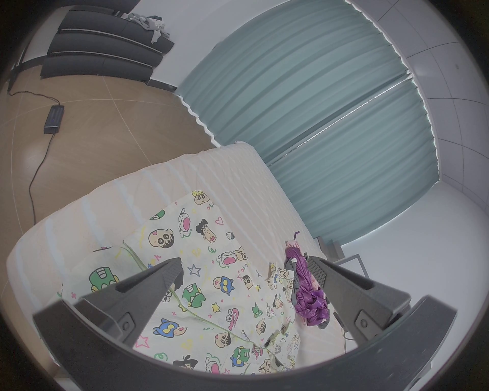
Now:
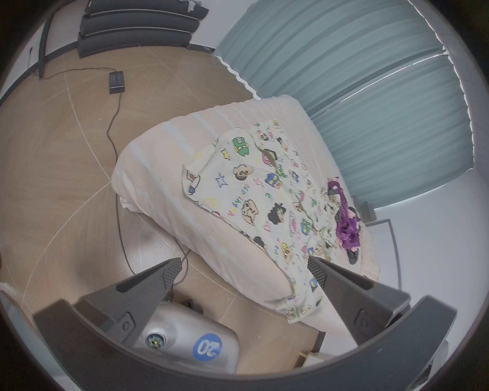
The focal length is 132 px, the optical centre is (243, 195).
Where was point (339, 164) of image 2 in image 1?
[301, 207]
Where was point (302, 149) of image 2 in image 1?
[247, 221]
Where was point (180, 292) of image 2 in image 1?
out of view
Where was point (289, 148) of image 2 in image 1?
[221, 231]
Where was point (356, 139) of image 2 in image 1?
[317, 181]
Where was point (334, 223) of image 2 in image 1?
[293, 311]
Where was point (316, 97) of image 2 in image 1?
[274, 141]
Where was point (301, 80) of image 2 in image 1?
[260, 124]
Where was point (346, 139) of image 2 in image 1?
[307, 182]
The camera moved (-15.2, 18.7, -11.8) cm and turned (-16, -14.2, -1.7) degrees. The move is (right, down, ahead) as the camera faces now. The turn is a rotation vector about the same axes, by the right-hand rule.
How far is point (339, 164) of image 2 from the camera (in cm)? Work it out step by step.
Match in image 1: (301, 207)
Lens distortion: too large to triangulate
Depth ≈ 155.2 cm
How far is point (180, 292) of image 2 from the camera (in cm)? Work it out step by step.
Match in image 1: out of view, so can't triangulate
Depth ≈ 44.6 cm
